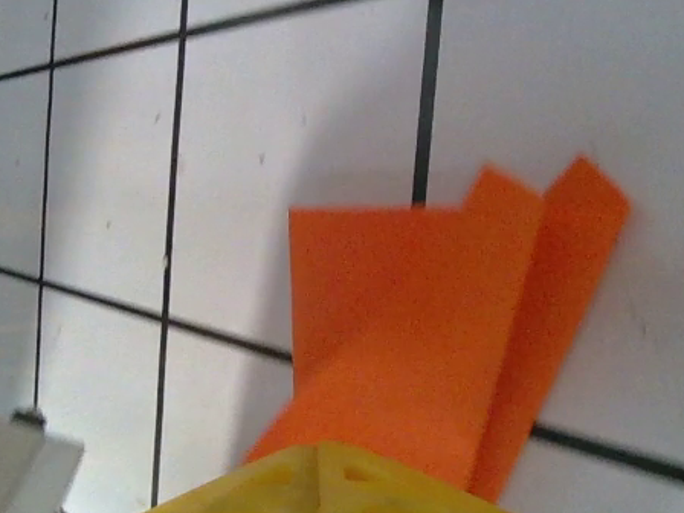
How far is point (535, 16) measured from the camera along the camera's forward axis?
129 mm

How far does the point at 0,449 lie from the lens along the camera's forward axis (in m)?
0.12

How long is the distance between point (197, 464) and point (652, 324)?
148 mm

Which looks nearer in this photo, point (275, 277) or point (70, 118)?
point (275, 277)

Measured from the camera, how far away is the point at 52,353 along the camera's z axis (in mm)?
265

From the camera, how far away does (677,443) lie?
0.371 feet

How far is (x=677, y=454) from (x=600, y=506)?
18 mm

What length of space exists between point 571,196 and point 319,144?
0.229ft

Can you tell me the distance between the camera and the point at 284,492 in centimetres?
7.4

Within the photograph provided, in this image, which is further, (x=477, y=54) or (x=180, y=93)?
(x=180, y=93)

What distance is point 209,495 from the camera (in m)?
0.07

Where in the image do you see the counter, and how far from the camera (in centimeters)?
(304, 96), 17.0 centimeters

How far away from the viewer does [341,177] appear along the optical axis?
16.1cm

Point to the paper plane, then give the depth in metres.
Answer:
(420, 325), 0.140 metres

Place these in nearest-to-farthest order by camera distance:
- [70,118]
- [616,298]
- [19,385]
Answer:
[616,298]
[70,118]
[19,385]

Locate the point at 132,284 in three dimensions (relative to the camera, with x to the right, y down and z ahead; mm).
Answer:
(-80, 11, 225)

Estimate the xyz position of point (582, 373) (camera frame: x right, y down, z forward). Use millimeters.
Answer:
(48, 23, 123)

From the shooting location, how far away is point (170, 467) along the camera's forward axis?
0.688 feet

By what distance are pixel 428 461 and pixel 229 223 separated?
0.09 m
